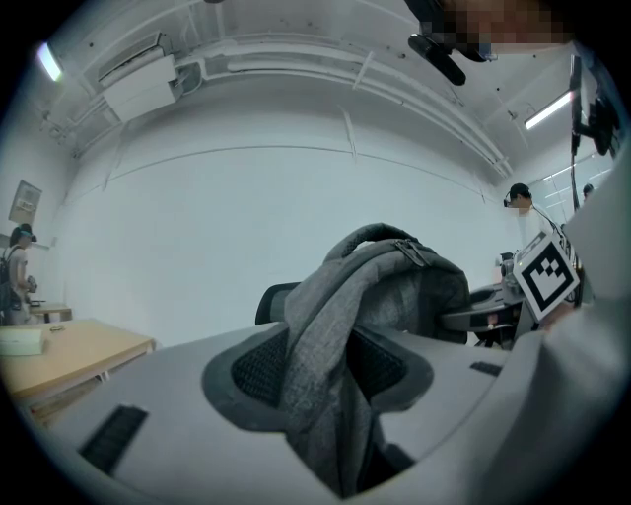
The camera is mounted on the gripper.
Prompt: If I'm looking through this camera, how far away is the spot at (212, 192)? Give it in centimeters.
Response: About 66.9 centimeters.

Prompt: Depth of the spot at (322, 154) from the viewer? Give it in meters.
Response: About 0.849 meters.

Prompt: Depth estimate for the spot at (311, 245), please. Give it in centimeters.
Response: About 73.3 centimeters.

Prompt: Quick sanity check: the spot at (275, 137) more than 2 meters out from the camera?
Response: No.

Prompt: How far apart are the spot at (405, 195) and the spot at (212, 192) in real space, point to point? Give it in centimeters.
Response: About 122.0 centimeters.

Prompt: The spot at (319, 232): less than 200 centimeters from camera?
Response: Yes.

